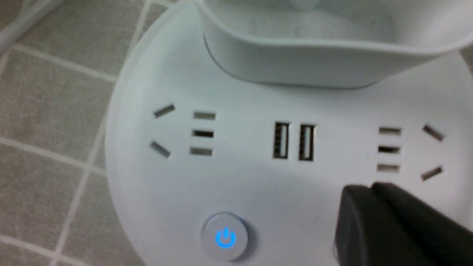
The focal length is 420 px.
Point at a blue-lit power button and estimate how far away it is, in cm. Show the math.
Position in the image: (224, 235)
Endpoints: (201, 236), (247, 236)
Apparent span = 247 - 201 = 46 px
Physical span ~ 1.5 cm
Distance from the camera = focal length * physical span / apparent span = 420 * 1.5 / 46 = 13.7 cm
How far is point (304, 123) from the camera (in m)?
0.144
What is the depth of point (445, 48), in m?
0.090
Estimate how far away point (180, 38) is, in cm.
15.0
